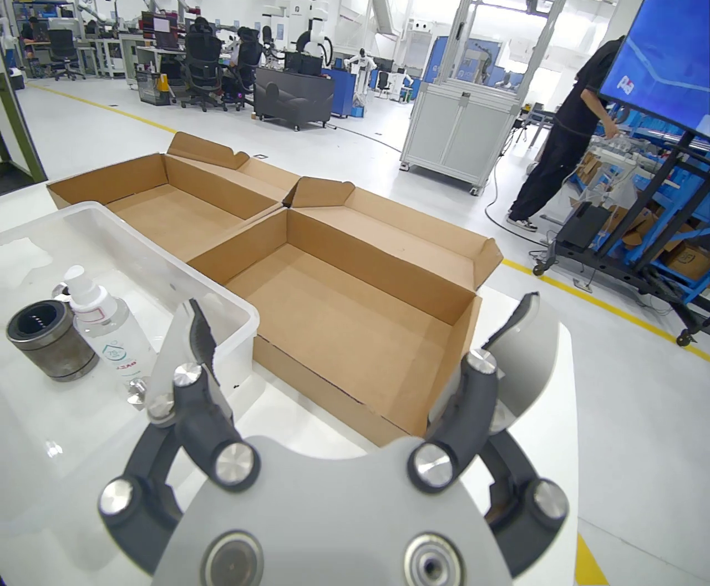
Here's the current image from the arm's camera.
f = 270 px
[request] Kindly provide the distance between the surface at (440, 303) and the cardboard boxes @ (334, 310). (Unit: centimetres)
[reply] about 15.2 centimetres
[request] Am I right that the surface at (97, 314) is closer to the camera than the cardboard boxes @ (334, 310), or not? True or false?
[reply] true
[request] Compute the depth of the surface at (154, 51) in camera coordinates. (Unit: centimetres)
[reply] about 326.7 centimetres
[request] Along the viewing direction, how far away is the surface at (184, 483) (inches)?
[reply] about 8.2 inches
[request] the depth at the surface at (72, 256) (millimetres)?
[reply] about 320 millimetres
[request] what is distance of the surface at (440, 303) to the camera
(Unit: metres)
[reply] about 0.379 metres
